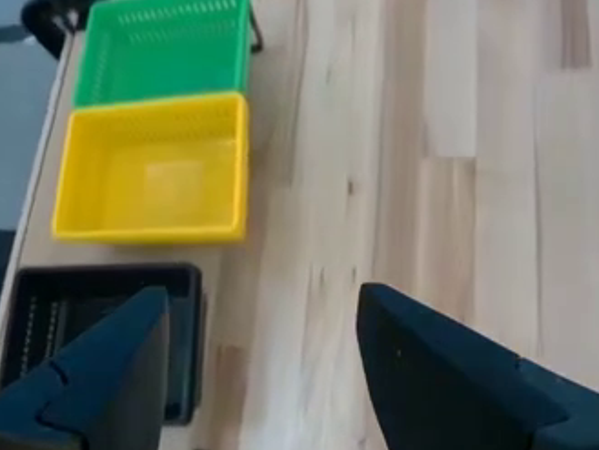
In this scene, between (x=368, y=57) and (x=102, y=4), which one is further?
(x=368, y=57)

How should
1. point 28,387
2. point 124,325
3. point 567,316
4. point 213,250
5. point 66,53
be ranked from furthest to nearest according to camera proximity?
point 66,53, point 213,250, point 567,316, point 124,325, point 28,387

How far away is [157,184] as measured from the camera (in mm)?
520

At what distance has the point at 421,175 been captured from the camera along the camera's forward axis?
20.74 inches

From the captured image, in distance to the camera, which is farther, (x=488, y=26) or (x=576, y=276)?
(x=488, y=26)

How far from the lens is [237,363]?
50.6cm

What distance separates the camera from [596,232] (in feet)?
1.60

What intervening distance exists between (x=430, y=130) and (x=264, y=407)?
0.28 meters

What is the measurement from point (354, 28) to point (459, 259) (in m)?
0.25

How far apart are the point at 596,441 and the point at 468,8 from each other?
57.0 centimetres

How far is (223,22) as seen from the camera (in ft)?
1.74

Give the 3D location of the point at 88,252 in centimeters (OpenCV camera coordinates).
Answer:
(-19.8, 2.6, 52.9)

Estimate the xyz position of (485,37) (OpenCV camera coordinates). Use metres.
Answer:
(0.163, -0.169, 0.555)

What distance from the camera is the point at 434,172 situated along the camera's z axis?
0.53 metres

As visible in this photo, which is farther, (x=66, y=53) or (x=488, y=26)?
(x=66, y=53)

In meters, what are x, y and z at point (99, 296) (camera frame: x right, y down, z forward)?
(-0.169, 0.060, 0.479)

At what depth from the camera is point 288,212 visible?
1.772ft

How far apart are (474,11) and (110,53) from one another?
340 millimetres

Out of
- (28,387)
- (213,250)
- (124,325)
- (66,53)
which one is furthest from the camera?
(66,53)

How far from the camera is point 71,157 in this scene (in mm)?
472

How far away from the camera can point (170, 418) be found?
1.333 feet

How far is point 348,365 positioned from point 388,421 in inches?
15.80

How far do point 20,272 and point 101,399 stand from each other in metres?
0.43
